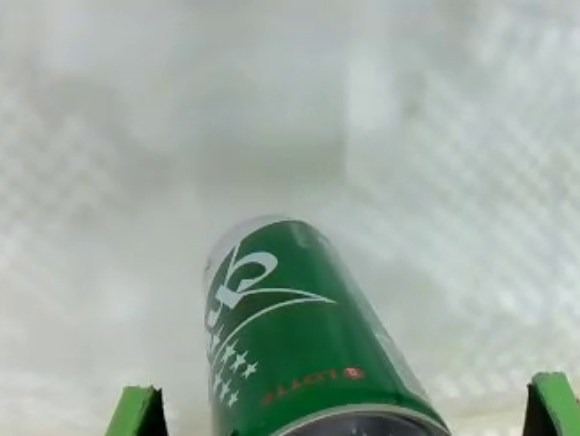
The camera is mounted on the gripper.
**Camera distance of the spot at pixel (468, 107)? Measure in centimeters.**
~23.5 cm

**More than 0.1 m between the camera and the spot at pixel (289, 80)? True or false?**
True

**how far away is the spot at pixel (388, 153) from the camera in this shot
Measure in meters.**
~0.238 m

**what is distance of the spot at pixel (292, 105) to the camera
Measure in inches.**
~9.0 in

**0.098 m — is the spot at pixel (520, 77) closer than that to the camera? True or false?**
False

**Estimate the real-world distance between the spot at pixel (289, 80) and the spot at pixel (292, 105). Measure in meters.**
~0.009 m

